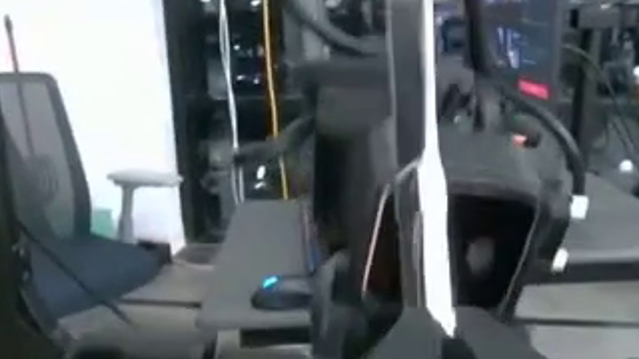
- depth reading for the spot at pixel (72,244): 2.4 m.
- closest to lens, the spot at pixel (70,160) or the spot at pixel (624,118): The spot at pixel (70,160).
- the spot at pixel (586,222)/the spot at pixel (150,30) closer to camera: The spot at pixel (586,222).
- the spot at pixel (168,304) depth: 3.1 m.
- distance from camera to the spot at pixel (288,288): 0.9 m.
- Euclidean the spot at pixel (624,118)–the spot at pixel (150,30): 2.7 m.
